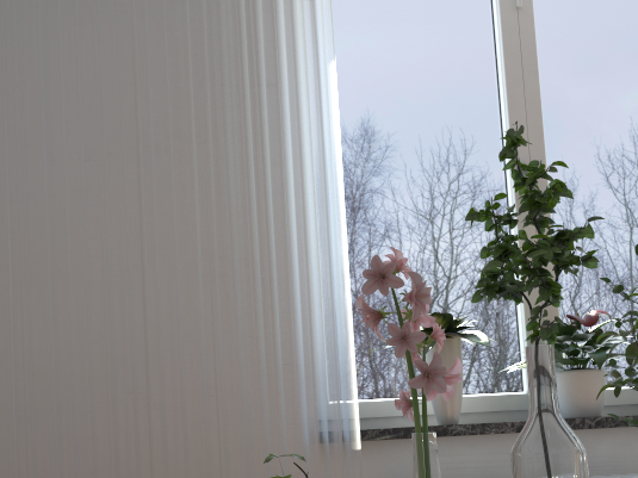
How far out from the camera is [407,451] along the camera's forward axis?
9.45 feet

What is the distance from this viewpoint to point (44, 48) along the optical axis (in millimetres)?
2817

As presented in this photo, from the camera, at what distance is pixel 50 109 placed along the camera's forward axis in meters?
2.79

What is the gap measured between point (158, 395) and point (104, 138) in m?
0.70

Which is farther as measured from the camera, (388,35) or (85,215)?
(388,35)

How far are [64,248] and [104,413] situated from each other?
446mm

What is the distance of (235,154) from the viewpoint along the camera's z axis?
9.39 feet

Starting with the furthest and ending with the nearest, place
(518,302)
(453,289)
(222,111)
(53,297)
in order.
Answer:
1. (453,289)
2. (222,111)
3. (53,297)
4. (518,302)

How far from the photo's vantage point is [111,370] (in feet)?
8.91

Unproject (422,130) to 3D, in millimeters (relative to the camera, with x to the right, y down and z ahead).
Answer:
(316, -331, 3332)

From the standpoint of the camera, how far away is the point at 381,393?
3.16 metres

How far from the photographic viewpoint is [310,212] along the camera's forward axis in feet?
9.49

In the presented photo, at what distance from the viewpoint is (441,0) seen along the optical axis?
342cm

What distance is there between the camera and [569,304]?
3.32 metres

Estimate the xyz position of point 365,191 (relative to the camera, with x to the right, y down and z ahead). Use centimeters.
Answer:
(14, -14, 326)

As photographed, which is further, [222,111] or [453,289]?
[453,289]

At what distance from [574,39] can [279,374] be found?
150cm

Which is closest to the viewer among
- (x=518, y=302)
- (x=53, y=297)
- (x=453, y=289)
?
(x=518, y=302)

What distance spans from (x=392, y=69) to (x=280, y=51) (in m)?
0.51

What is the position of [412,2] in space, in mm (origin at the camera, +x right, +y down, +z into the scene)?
(285, -732, 3403)

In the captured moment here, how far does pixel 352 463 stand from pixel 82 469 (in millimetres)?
704

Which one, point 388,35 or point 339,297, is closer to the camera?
point 339,297

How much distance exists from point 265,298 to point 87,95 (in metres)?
0.72
